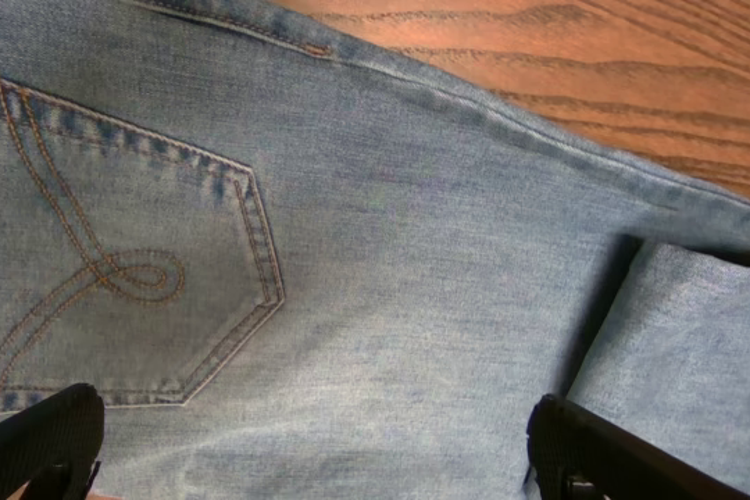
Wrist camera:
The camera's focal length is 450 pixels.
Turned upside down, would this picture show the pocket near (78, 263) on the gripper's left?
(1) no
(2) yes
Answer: 1
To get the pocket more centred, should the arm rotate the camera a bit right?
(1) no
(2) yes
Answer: 1
